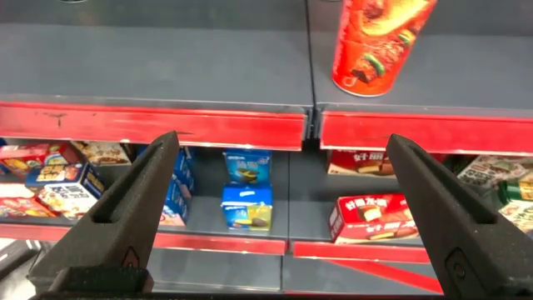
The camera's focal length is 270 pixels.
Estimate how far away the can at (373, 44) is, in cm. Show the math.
True span ≈ 6.6 cm
Edge pixels: (337, 38), (409, 50)
Span in the image = sqrt((409 - 337)^2 + (50 - 38)^2) = 73 px
Distance from the camera = focal length * true span / span in the image = 270 * 6.6 / 73 = 24.4 cm
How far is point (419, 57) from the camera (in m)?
0.327
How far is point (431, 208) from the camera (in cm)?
9.2
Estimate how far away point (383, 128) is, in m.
0.287
